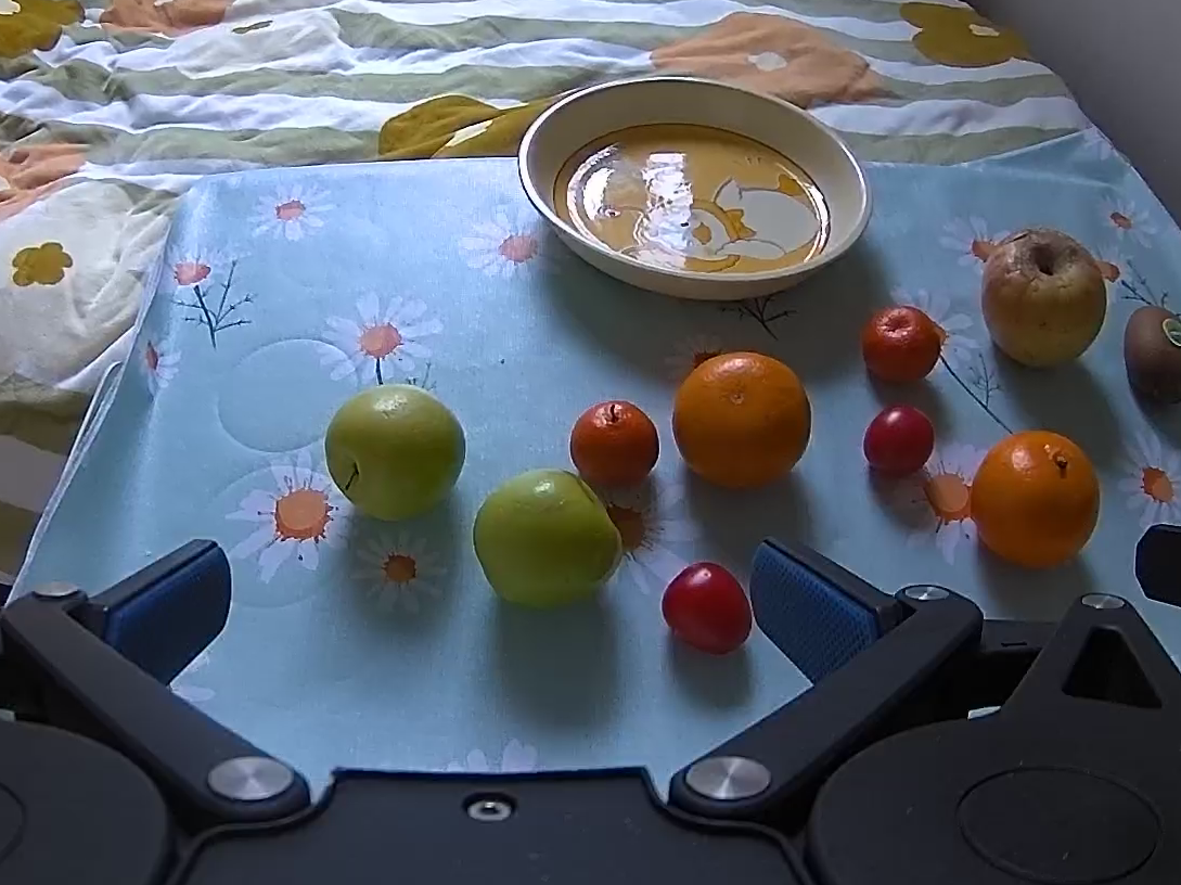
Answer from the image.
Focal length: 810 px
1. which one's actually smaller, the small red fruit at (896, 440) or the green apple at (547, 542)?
small red fruit
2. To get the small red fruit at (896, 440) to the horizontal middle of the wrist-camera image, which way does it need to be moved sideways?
left
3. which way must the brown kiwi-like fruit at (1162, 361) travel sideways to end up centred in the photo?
left
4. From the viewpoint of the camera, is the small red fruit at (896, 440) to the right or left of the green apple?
right
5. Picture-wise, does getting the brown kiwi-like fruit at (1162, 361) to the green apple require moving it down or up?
down
